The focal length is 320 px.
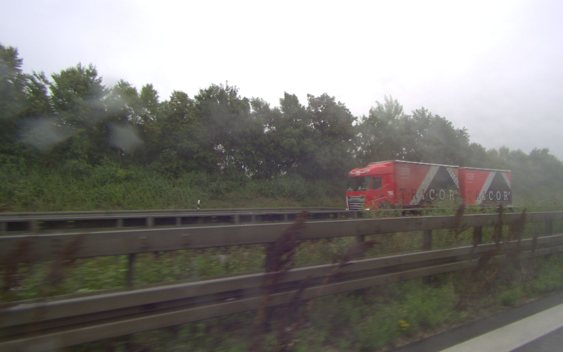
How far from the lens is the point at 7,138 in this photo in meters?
23.5

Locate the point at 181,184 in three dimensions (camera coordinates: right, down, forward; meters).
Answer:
(-8.32, 0.70, 26.63)

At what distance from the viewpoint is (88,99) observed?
2633 cm

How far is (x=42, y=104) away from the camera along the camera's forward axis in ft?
82.4

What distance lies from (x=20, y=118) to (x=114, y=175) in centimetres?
835

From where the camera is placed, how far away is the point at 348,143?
37.3 m

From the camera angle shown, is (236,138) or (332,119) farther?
(332,119)

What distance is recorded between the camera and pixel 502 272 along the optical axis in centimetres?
516

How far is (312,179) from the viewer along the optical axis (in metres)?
35.8

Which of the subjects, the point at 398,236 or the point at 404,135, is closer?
the point at 398,236

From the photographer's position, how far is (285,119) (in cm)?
3650

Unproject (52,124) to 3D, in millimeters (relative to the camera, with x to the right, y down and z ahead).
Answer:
(-18980, -4081, 26806)

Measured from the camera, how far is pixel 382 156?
4158cm

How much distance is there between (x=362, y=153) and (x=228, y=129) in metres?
19.3

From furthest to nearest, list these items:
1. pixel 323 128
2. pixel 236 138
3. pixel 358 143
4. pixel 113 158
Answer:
pixel 358 143 > pixel 323 128 > pixel 236 138 > pixel 113 158

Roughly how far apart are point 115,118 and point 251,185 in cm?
1268

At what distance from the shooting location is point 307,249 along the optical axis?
4.46 metres

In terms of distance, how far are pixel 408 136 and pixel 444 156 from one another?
19.5 feet

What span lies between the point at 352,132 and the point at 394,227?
36.5m

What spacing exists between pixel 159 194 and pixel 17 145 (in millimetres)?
10382

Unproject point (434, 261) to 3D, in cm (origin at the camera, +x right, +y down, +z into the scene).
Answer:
(203, 109, 420)

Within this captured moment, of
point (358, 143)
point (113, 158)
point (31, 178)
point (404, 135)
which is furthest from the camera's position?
point (404, 135)

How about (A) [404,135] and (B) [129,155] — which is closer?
(B) [129,155]
